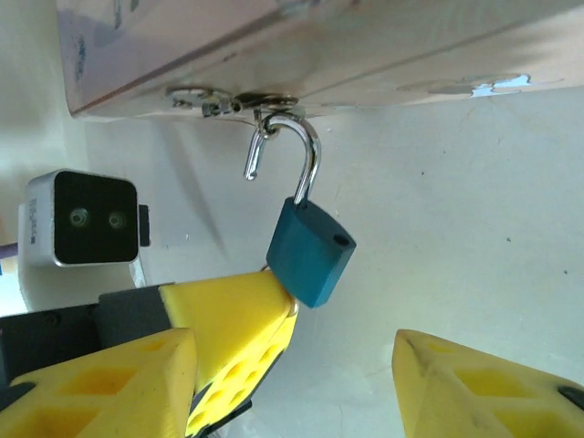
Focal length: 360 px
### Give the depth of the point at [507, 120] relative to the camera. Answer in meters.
0.102 meters

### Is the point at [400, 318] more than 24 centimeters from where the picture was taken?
nope

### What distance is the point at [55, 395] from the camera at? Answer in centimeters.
6.2 centimeters

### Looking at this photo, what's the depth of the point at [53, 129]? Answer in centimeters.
58.2 centimeters

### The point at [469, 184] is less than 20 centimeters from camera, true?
yep

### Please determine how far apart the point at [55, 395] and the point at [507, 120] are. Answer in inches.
4.9 inches

